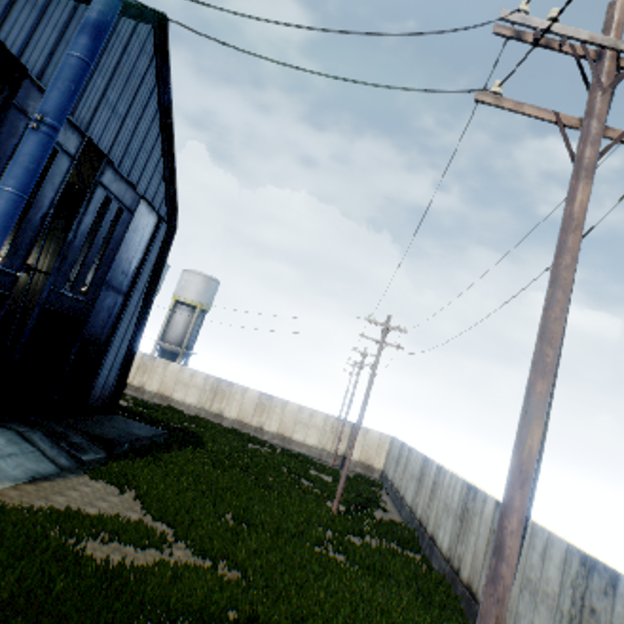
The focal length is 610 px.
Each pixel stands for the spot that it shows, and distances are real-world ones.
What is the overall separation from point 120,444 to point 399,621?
49.2ft

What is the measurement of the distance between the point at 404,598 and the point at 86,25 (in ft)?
61.9

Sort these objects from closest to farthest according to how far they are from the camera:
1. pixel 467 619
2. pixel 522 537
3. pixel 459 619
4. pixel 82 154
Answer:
pixel 522 537, pixel 459 619, pixel 467 619, pixel 82 154

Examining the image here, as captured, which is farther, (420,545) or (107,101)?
(420,545)

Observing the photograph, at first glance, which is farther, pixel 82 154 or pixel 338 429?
pixel 338 429

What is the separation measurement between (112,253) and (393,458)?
29167mm

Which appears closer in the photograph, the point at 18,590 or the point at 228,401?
the point at 18,590

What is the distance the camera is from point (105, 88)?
22.0 metres

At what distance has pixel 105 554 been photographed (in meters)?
16.2

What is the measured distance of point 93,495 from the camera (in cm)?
2095

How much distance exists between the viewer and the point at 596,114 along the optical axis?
5.76m

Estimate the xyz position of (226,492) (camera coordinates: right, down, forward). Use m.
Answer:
(-3.49, 7.18, 26.97)

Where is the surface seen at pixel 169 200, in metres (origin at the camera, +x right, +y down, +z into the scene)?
(-7.77, -6.28, 32.90)

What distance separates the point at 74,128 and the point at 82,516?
1245 centimetres

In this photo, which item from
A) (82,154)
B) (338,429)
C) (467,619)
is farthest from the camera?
(338,429)

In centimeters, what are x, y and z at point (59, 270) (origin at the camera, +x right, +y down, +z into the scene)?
(-967, -177, 2370)

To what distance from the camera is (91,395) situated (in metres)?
32.2

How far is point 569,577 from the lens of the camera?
46.0 ft

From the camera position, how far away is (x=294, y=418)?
54.7 m

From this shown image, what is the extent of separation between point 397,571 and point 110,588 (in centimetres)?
1149

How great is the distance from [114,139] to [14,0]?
8667mm

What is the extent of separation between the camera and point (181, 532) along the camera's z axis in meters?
19.0

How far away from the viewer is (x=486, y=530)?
2076 centimetres
